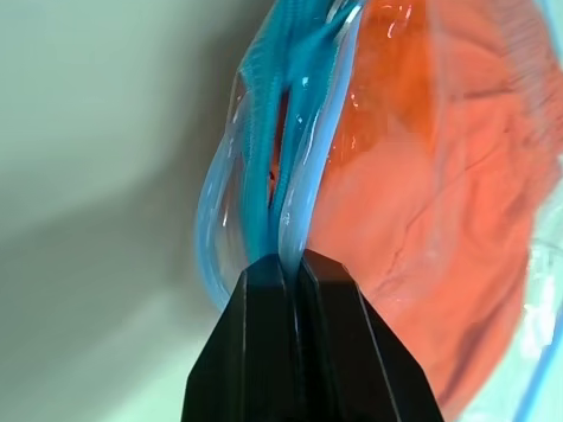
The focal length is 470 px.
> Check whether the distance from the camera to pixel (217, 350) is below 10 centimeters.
Yes
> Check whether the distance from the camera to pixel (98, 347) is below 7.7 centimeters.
No
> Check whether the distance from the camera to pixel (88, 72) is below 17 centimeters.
Yes
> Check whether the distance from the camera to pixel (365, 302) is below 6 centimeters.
No
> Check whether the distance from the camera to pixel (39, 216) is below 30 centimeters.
Yes
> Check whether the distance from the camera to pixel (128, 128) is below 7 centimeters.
No
